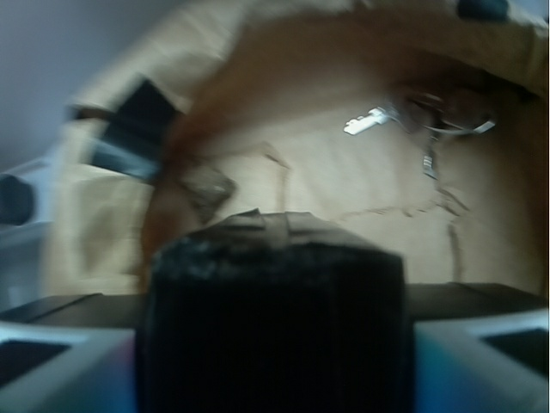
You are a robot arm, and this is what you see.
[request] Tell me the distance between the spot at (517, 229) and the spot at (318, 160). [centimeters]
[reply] Around 13.6 centimeters.
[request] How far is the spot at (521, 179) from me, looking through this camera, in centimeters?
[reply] Around 16.8 centimeters.
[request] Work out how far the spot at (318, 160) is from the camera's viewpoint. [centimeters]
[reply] Around 19.2 centimeters.
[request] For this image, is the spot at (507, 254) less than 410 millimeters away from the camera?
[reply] Yes.
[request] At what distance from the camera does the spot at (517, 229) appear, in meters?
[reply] Around 0.168 meters.
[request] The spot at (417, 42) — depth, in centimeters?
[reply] Around 13.8 centimeters.
